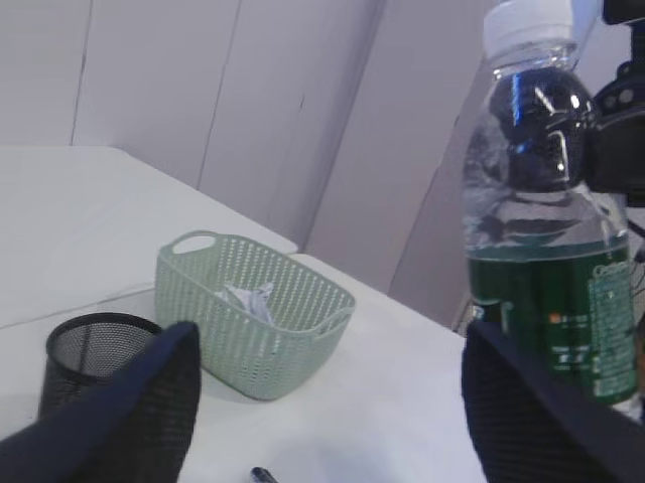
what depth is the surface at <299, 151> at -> approx. 183.2 centimeters
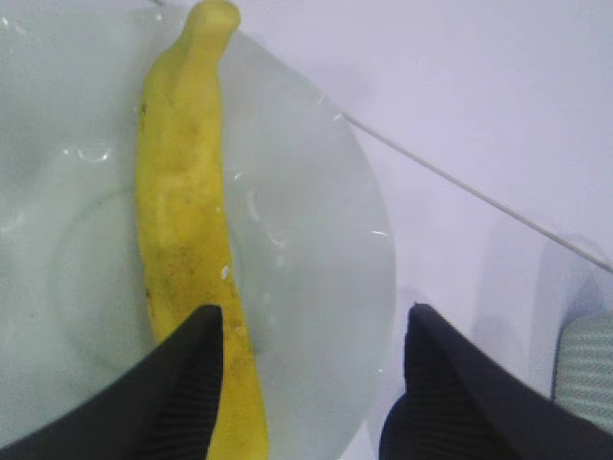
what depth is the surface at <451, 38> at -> approx. 37.5 centimeters
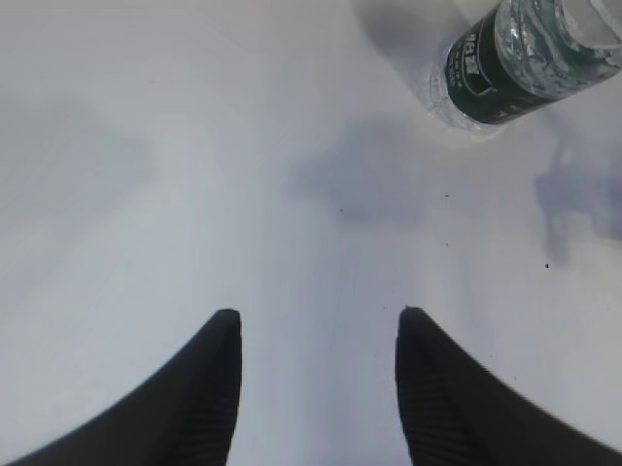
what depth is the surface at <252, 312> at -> approx. 29.0 centimeters
